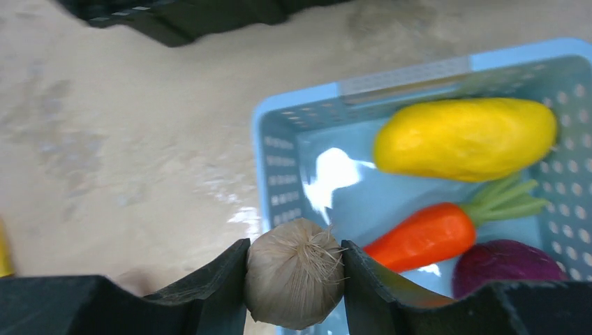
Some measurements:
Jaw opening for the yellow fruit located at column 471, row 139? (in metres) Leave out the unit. 0.057
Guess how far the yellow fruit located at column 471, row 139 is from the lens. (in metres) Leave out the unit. 0.200
